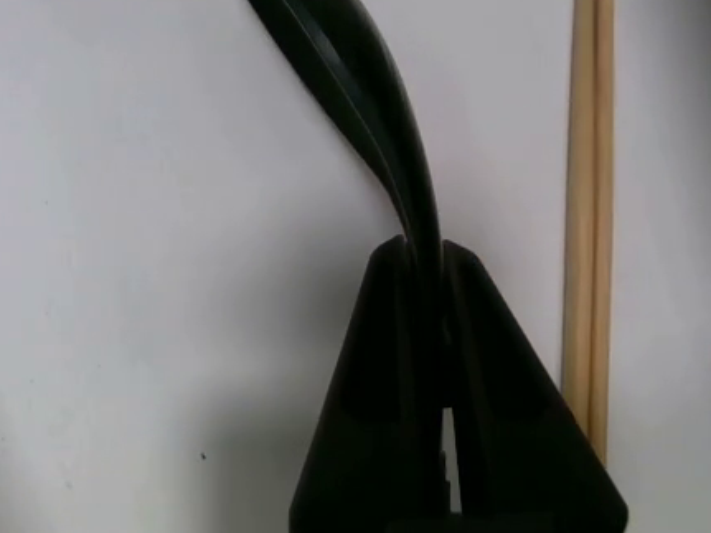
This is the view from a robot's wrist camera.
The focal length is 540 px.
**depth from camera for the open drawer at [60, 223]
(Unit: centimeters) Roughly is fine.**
14 cm

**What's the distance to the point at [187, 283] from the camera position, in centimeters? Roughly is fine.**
14 cm

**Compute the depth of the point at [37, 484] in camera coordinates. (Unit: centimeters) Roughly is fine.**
14 cm

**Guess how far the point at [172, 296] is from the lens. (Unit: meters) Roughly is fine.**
0.14 m

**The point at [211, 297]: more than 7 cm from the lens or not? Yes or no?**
yes

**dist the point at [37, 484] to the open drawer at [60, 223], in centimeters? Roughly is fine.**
6 cm

